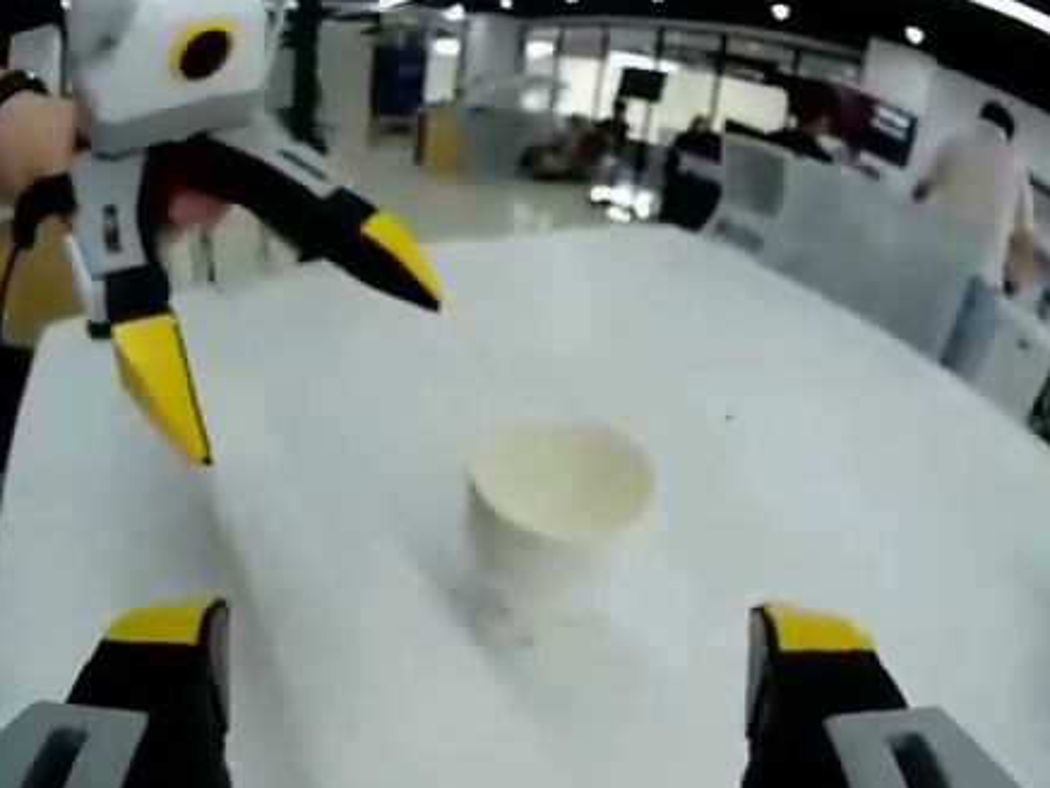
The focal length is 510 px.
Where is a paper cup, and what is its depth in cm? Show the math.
Pixel: (556, 491)
Edge pixels: (469, 527), (628, 527)
Apparent size = 628 - 469 = 159 px
Physical size ~ 6.0 cm
Depth = focal length * physical size / apparent size = 510 * 6.0 / 159 = 19.2 cm
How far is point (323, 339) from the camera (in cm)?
48.1
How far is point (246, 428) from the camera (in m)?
0.357
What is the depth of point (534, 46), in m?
4.546
